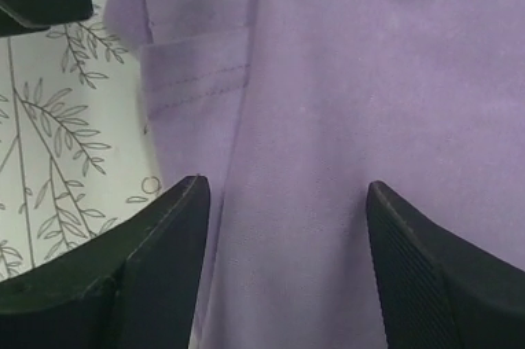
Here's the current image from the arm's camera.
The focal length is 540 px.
The lavender cloth at column 494, row 28 appears at a camera distance of 6 inches.
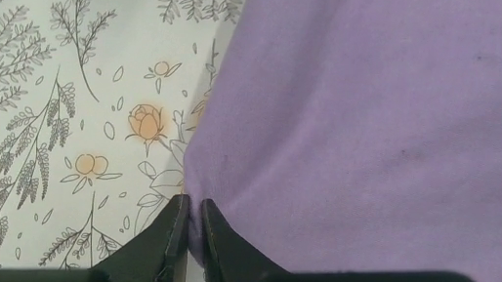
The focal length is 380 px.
The lavender cloth at column 353, row 147 appears at a camera distance of 7 inches.
